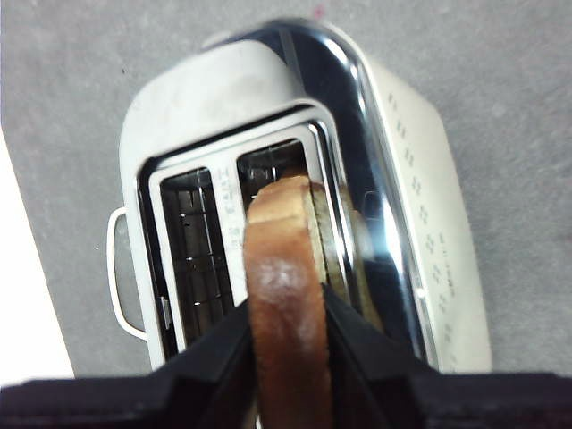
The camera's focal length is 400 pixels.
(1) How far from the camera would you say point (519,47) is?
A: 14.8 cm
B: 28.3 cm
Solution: B
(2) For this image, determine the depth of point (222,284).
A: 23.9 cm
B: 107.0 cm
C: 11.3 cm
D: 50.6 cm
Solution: A
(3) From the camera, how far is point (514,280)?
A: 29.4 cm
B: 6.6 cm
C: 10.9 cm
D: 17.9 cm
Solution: A
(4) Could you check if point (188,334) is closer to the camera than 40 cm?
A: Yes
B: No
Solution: A
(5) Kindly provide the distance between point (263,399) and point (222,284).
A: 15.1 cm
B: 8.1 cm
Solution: A
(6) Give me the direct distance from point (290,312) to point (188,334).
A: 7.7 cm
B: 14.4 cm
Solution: B
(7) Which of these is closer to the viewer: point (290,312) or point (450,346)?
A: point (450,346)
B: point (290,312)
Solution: B
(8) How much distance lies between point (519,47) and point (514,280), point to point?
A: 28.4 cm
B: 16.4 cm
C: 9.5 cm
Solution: B
